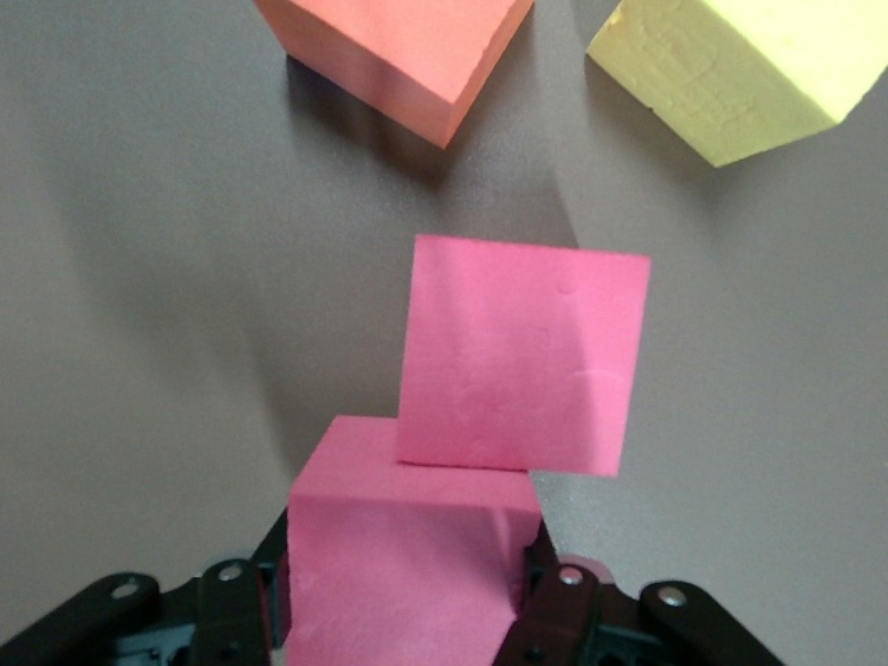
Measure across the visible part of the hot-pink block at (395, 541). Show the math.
Real size ≈ 5.6 cm
Opposite edges: (288, 540), (528, 543)
Size in the image = sqrt((528 - 288)^2 + (543 - 540)^2) = 240 px
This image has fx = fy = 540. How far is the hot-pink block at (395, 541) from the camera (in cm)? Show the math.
Depth = focal length * real size / size in the image = 540 * 5.6 / 240 = 12.6 cm
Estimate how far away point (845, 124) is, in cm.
19.4
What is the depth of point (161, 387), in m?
0.195
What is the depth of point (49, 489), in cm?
19.8
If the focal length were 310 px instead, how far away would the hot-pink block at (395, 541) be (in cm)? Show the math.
Depth = focal length * real size / size in the image = 310 * 5.6 / 240 = 7.2 cm
